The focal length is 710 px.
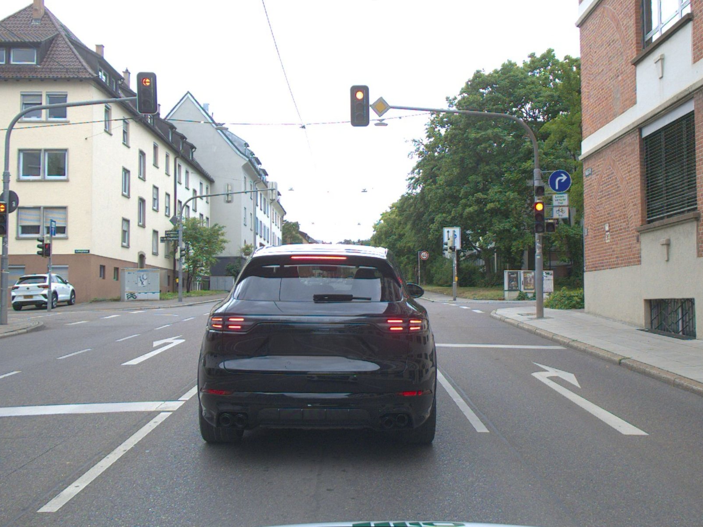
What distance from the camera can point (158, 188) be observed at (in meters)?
50.0

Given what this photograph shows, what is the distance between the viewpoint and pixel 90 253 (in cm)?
3718

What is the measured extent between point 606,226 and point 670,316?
12.6ft

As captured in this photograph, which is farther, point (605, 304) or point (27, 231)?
point (27, 231)

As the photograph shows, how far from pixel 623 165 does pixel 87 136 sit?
29214mm

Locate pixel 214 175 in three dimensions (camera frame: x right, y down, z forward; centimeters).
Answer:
(-1321, -814, 6867)

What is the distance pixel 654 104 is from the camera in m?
15.2

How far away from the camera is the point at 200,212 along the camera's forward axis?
6380 cm

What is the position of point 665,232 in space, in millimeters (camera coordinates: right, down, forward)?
(6609, -632, 14743)

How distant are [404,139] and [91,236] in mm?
26886

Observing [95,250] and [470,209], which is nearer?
[95,250]

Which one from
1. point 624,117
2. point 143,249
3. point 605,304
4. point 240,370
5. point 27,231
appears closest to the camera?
point 240,370

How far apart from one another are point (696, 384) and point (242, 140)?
2550 inches

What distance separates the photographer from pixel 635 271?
53.7 ft

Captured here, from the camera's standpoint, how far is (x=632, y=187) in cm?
1642

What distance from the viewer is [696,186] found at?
13.8 m

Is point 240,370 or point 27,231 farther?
point 27,231

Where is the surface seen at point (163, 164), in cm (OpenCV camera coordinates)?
(-1348, -677, 5127)

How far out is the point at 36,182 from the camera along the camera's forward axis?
123ft

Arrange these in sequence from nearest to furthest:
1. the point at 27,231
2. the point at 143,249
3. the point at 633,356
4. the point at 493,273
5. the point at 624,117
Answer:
the point at 633,356 < the point at 624,117 < the point at 27,231 < the point at 143,249 < the point at 493,273

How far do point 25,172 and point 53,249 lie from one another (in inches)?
397

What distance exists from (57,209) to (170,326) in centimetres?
2139

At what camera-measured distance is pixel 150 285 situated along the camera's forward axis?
3888 cm
